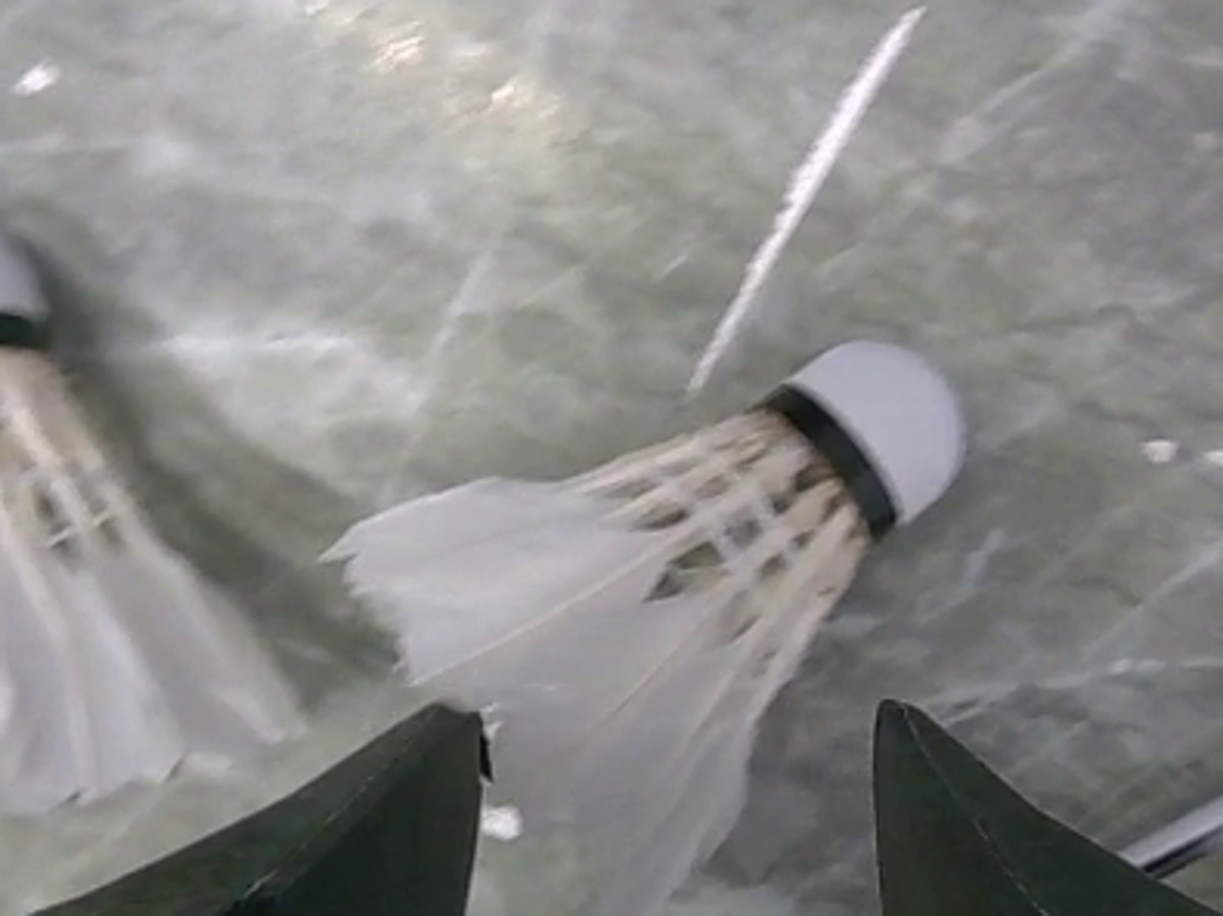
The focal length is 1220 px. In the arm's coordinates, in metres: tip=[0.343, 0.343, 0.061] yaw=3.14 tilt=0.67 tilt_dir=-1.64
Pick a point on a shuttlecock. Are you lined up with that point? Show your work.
Shuttlecock: pixel (623, 611)
Spot straight below the gripper: (670, 733)
Offset right in the picture ≈ -0.005 m
Offset up in the picture ≈ 0.016 m
Picture right, in the arm's axes = (cos(yaw), sin(yaw)) = (cos(3.14), sin(3.14)) = (-1.000, 0.002)
Picture up, in the arm's axes = (-sin(yaw), cos(yaw)) = (-0.002, -1.000)
Move = offset right × picture right + offset up × picture up = -0.005 × (-1.000, 0.002) + 0.016 × (-0.002, -1.000) = (0.005, -0.016) m
Target = tip + move = (0.343, 0.343) + (0.005, -0.016) = (0.348, 0.327) m
Length of the move = √(0.005² + (-0.016)²) = 0.017 m
Lined up (within 0.02 m)? 0.017 < 0.02, so yes
